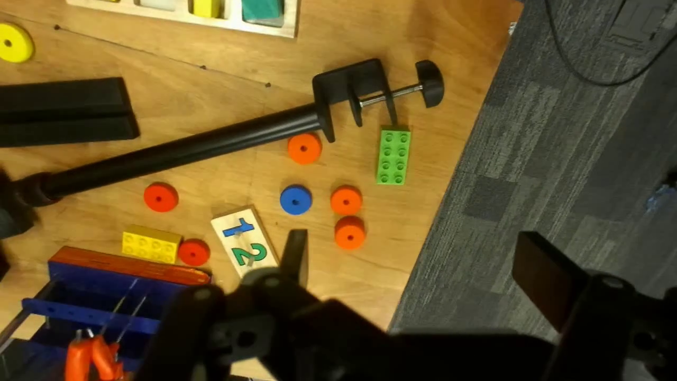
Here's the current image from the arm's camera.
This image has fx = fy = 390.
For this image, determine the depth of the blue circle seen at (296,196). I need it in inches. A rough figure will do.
Roughly 18 in.
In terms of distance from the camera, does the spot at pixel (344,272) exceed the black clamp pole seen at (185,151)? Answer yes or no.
Yes.
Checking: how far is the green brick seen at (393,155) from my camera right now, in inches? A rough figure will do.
Roughly 17 in.
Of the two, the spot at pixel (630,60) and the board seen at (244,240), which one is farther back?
The spot at pixel (630,60).
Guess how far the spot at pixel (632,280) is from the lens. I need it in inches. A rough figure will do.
Roughly 63 in.
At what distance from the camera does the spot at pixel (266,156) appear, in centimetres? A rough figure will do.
Roughly 44 cm.
